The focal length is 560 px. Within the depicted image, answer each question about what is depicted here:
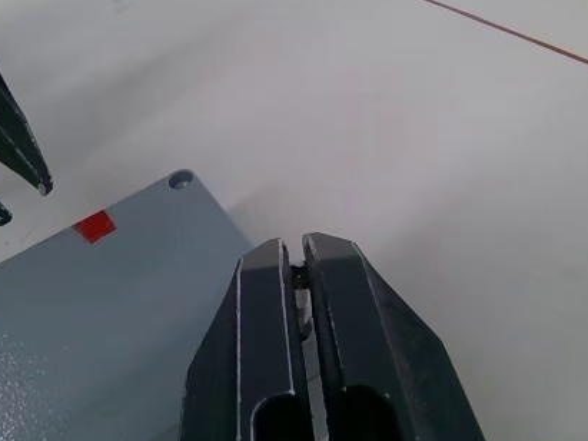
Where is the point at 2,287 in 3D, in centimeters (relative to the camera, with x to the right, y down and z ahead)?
(-7.2, 1.6, 13.2)

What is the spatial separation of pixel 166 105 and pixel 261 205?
0.311 ft

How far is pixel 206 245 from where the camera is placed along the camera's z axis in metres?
0.14

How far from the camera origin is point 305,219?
0.21 metres

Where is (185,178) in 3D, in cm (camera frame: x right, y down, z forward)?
(-3.0, -1.2, 15.5)

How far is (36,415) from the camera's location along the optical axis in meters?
0.11

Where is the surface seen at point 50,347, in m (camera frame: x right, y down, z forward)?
(-0.054, 0.028, 0.121)

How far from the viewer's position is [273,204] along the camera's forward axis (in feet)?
0.73

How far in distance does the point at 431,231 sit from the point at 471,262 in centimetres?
1.8

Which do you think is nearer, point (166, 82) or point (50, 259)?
point (50, 259)

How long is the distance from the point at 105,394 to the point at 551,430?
0.12 m

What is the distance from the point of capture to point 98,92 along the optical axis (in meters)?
0.29

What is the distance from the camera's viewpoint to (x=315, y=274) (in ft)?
0.28

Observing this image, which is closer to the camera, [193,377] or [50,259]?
[193,377]

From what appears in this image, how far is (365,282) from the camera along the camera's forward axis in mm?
79

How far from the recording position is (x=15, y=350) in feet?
0.40

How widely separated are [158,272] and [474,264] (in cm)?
11.3

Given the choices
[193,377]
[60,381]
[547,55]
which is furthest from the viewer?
[547,55]

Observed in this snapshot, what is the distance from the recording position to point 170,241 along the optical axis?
0.14 meters

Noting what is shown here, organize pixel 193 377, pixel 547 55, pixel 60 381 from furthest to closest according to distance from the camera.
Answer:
pixel 547 55
pixel 60 381
pixel 193 377

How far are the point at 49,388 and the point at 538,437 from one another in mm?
128
